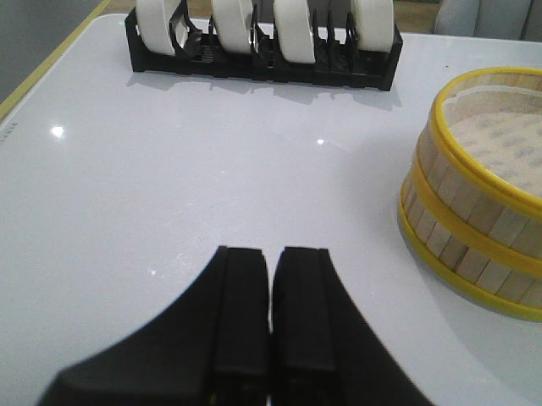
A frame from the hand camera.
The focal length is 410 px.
What's the front-to-back distance from the spot at (472, 156) to the spot at (181, 193), relative to the camera? No need to be exact.
Answer: 5 in
Give the depth of the spot at (129, 17) relative to the camera. No need to be exact.
Answer: 24 in
How much farther than the spot at (383, 178) is the spot at (249, 66) from the camera? No need to be exact.
Answer: 6 in
Does the gap between the lens and the spot at (294, 239) exceed 20 in? Answer yes or no.
Answer: no
Guess how far the spot at (130, 214) is from the lens. No need to be exact.
Answer: 17 in
